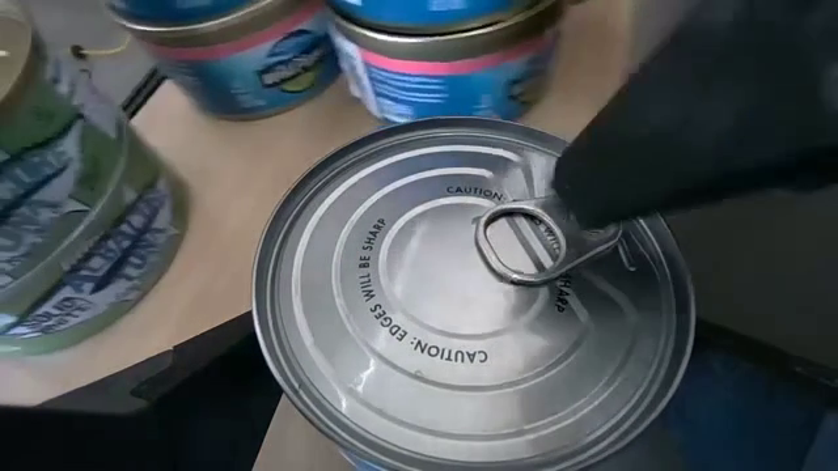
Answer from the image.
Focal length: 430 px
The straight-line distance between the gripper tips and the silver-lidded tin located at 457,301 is 31 millimeters.
